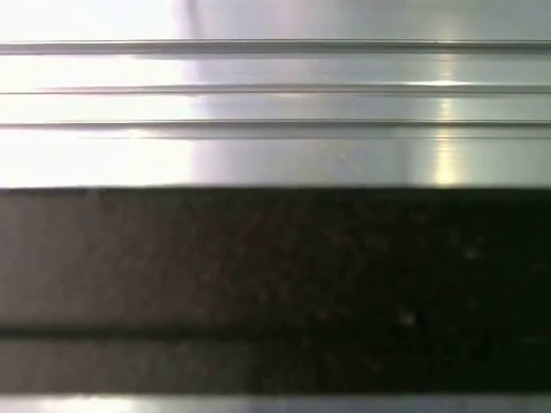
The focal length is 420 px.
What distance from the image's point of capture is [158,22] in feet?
0.67

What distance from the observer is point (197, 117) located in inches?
7.92

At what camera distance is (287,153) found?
200 millimetres

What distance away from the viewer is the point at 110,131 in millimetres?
206

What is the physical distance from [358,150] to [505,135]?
70 millimetres

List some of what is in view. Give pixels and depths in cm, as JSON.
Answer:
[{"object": "slatted metal table", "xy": [298, 72], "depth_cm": 19.9}]

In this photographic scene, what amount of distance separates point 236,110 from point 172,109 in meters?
0.03

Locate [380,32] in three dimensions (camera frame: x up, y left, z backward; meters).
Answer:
(0.083, -0.051, -0.199)

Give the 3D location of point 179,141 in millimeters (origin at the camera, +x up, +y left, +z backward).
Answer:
(31, 46, -203)

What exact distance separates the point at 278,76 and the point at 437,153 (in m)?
0.08

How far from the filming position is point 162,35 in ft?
0.67

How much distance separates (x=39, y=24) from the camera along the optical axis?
8.18 inches

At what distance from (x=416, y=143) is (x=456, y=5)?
7.0cm

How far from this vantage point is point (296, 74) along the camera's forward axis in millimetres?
199

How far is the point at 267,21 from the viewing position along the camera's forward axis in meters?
0.20
